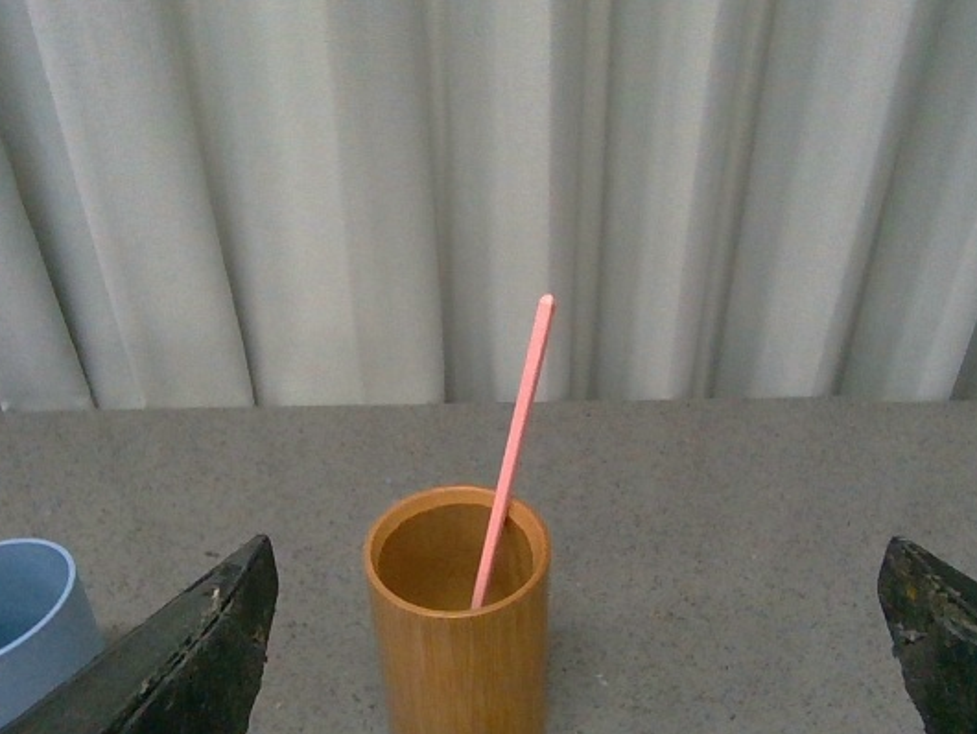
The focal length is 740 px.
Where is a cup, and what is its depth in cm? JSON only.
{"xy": [459, 666], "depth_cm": 29.9}
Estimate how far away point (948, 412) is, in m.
0.647
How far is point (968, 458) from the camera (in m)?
0.587
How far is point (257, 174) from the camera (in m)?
0.568
